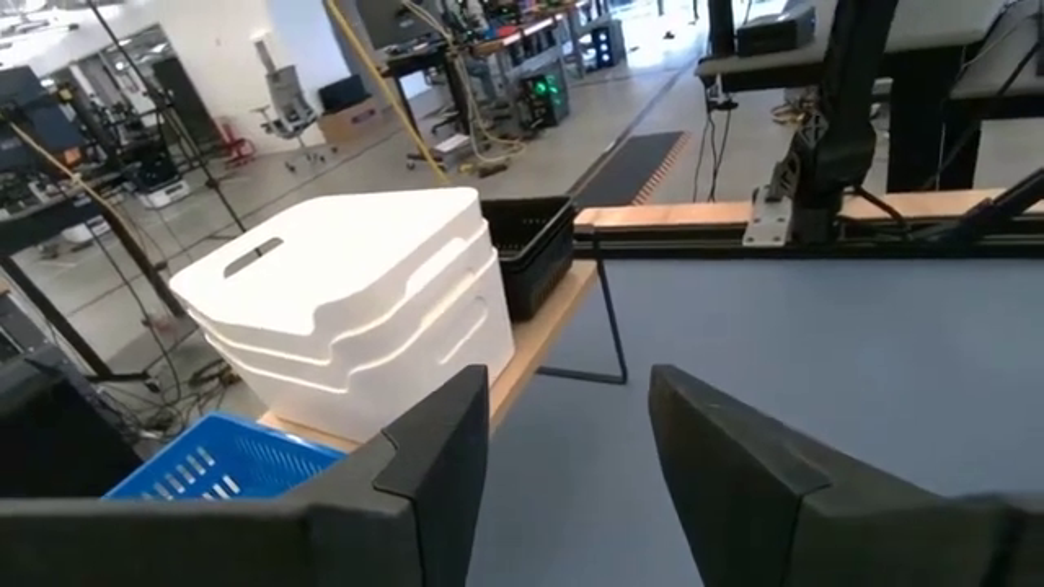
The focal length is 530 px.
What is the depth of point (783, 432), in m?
0.07
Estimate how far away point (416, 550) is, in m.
0.06
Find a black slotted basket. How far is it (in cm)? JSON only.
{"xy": [545, 235], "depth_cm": 42.0}
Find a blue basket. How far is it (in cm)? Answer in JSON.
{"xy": [234, 459], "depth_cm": 33.8}
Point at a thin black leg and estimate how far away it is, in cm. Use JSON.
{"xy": [614, 380], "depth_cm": 56.5}
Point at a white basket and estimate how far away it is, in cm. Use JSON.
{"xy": [343, 233], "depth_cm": 41.1}
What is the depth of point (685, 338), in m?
0.59
